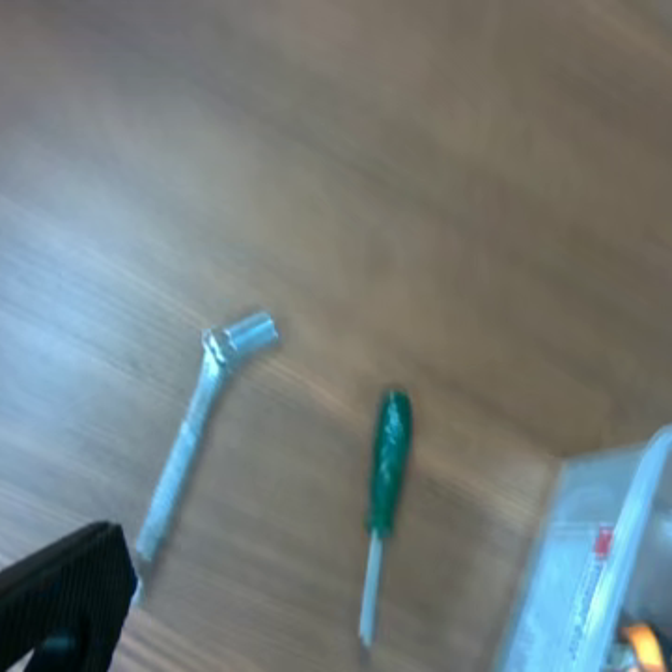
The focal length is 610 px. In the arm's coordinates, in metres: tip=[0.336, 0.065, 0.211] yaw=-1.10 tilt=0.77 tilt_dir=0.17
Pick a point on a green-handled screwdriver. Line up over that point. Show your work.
Green-handled screwdriver: at (392, 432)
Going straight down, the gripper lands at: (292, 521)
Error right in the image ≈ 0.048 m
Error up in the image ≈ 0.046 m
Image right, in the arm's axes = (cos(yaw), sin(yaw)) = (cos(-1.10), sin(-1.10)) = (0.454, -0.891)
Image up, in the arm's axes = (-sin(yaw), cos(yaw)) = (0.891, 0.454)
Move = error right × image right + error up × image up = 0.048 × (0.454, -0.891) + 0.046 × (0.891, 0.454) = (0.063, -0.022) m
New position = tip + move = (0.336, 0.065) + (0.063, -0.022) = (0.399, 0.043) m
Distance to move = √(0.063² + (-0.022)²) = 0.067 m
Lined up already (within 0.02 m)? 0.067 ≥ 0.02, so no
